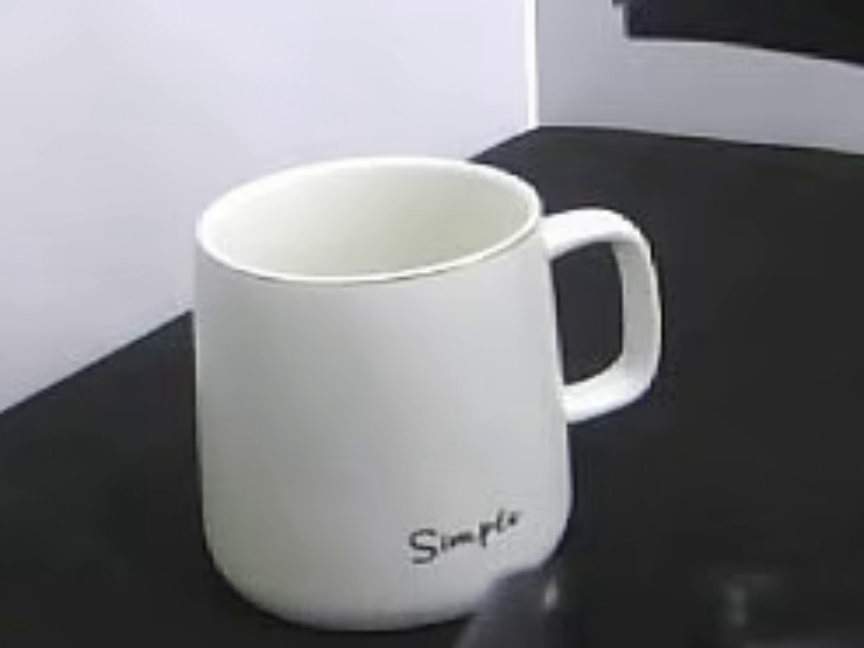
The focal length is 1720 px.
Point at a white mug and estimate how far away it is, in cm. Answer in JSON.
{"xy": [393, 380], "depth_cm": 38.7}
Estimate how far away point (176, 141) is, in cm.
57.9
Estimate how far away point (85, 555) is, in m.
0.437
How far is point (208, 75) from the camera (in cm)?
58.9
